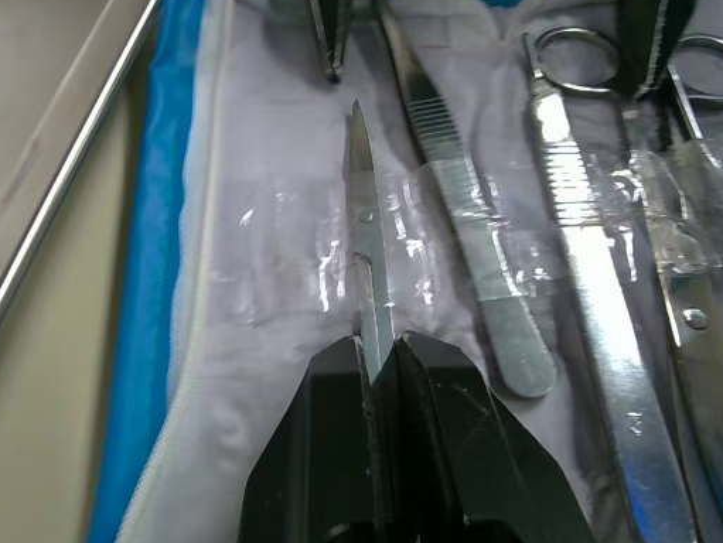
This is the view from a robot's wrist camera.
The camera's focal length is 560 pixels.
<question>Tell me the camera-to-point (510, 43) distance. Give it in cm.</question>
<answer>15.8</answer>
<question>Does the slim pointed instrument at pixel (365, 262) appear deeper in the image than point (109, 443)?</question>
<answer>Yes</answer>
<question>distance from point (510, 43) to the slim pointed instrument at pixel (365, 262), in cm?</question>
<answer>8.4</answer>
